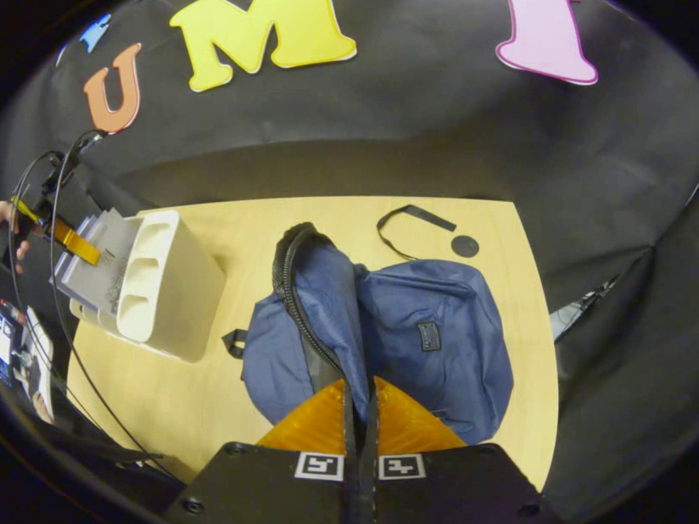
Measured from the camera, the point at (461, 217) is 0.528 m away.
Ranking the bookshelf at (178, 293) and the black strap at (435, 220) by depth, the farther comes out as the black strap.
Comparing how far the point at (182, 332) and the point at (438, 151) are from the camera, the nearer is the point at (182, 332).
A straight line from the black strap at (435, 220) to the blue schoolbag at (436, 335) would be 0.281 m long.
